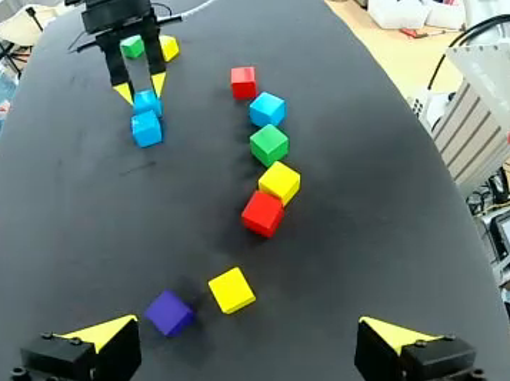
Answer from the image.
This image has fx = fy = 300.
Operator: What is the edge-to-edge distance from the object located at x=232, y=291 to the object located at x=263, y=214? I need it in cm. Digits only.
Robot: 4.0
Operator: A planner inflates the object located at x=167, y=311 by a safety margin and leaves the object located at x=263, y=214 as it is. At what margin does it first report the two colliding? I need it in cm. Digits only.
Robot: 9.3
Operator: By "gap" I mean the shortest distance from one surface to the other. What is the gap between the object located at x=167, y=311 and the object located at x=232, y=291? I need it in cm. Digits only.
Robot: 2.4
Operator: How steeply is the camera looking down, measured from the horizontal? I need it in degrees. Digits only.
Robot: 63
